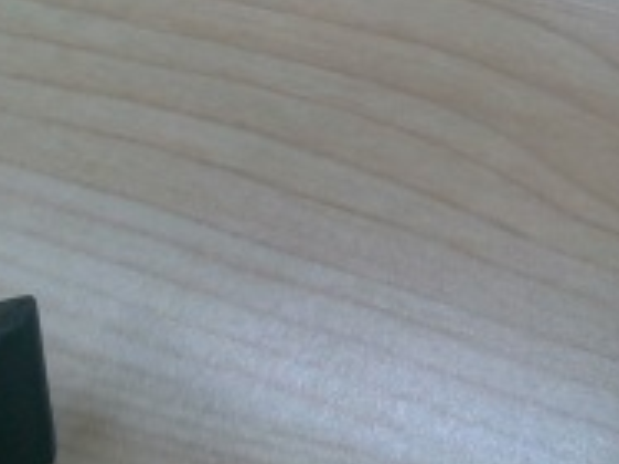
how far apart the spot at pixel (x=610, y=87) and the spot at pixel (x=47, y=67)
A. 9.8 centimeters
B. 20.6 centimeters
A
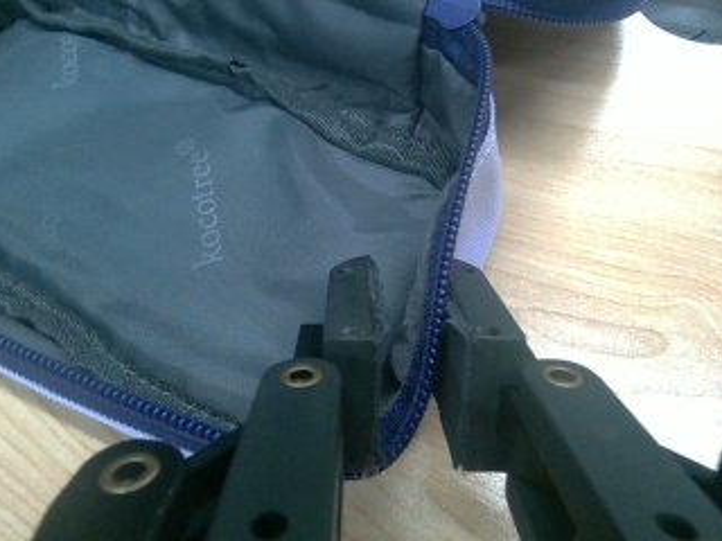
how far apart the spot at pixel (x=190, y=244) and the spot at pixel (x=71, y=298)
2.9 centimeters.
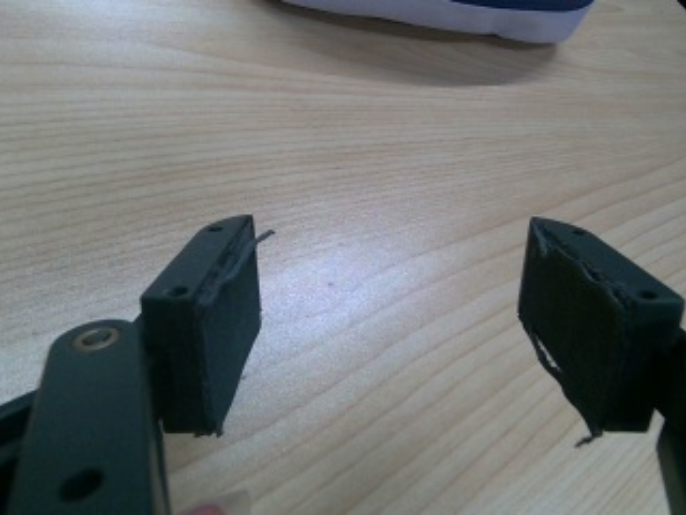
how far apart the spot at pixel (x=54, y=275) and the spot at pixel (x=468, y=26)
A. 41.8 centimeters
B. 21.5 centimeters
B
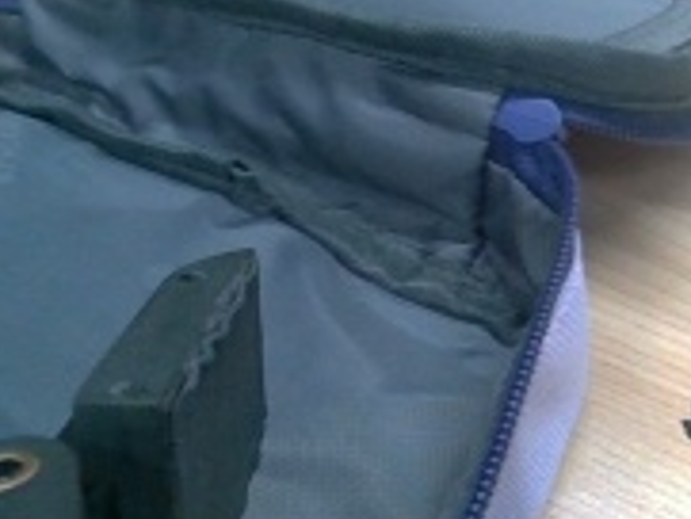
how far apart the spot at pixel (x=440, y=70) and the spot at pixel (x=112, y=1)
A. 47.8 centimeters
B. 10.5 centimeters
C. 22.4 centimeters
B
